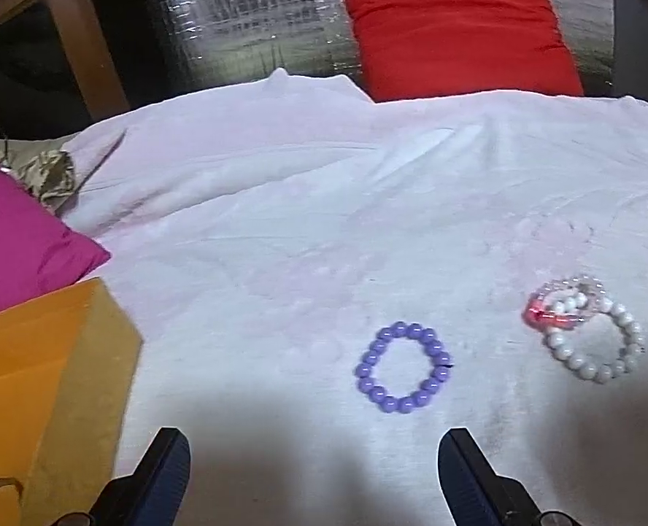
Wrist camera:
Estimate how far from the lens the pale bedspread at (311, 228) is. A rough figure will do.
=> 39 cm from the camera.
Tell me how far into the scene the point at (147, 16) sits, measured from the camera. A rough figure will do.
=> It's about 85 cm away.
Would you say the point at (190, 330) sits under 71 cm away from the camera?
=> yes
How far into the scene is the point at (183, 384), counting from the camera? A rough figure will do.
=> 27 cm or so.
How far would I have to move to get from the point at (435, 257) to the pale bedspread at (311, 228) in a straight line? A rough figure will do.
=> Roughly 12 cm in a straight line.
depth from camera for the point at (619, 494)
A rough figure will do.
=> That's 15 cm.
